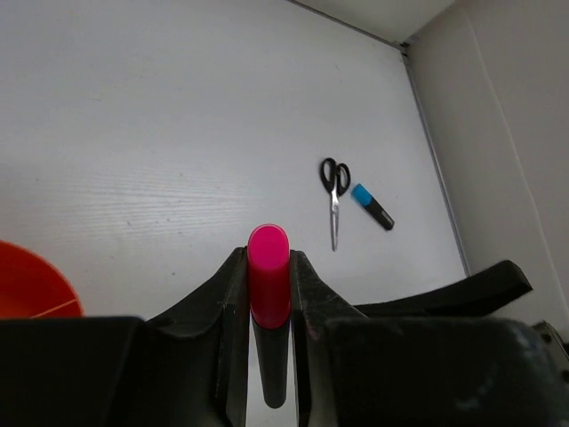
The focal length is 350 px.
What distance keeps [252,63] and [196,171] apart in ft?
0.73

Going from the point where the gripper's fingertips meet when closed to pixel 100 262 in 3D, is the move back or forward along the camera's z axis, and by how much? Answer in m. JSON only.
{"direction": "forward", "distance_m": 0.198}

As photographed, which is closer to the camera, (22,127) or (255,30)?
(22,127)

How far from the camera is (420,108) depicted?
33.53 inches

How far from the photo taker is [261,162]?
50.6 centimetres

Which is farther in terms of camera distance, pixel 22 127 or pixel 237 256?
pixel 22 127

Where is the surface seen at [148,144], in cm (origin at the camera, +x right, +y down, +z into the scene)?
(-16.5, -8.7, 40.9)

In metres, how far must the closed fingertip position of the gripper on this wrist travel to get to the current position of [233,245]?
0.30

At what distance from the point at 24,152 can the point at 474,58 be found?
892 millimetres

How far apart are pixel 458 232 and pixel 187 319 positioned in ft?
2.78

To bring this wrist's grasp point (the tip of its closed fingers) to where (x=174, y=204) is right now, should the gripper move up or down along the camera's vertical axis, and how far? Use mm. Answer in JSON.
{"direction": "up", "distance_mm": 33}

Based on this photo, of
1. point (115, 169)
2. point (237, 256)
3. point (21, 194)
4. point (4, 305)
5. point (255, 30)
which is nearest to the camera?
point (237, 256)

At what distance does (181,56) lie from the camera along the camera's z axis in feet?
1.55

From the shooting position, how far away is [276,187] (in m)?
0.51

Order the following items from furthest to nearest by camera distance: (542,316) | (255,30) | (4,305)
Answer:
1. (542,316)
2. (255,30)
3. (4,305)

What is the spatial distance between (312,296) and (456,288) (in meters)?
0.15

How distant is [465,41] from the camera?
820mm

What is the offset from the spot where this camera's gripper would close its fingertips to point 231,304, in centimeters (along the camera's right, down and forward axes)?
(-0.8, 0.5, -6.3)

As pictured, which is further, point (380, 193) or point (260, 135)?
point (380, 193)

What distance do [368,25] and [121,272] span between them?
2.482 ft

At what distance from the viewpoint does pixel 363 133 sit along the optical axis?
26.61 inches

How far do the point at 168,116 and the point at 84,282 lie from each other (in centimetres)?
22.0

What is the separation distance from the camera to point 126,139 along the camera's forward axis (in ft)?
1.30

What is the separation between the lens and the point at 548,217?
2.291 feet

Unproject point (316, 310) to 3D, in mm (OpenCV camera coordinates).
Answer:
(7, 22, 82)

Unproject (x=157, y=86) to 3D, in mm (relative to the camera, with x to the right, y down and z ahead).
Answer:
(-164, -167, 438)

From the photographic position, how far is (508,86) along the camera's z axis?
2.453ft
